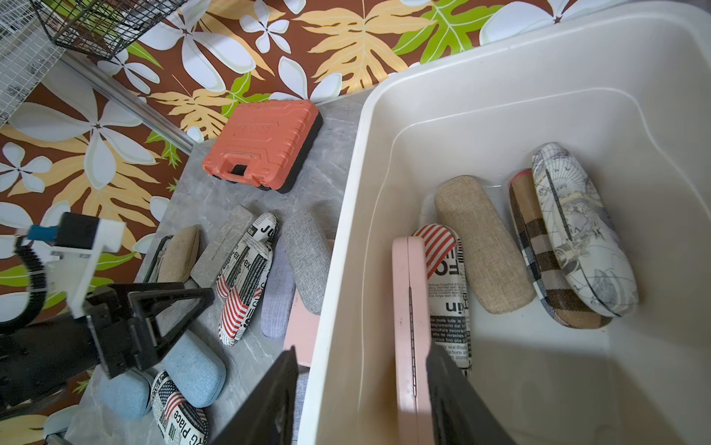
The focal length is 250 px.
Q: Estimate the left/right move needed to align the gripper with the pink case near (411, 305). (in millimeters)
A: 47 mm to the right
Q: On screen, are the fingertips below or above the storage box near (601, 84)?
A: below
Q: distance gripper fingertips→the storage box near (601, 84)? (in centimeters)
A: approx. 27.6 cm
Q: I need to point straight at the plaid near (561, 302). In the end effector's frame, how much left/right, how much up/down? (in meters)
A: 0.181 m to the right; 0.069 m down
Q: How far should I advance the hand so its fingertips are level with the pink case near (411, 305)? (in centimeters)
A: approx. 9.8 cm
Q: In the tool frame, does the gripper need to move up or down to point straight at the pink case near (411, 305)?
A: down
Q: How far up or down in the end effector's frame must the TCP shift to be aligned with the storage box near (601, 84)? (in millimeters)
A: 91 mm up
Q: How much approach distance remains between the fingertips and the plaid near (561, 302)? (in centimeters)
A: approx. 10.5 cm
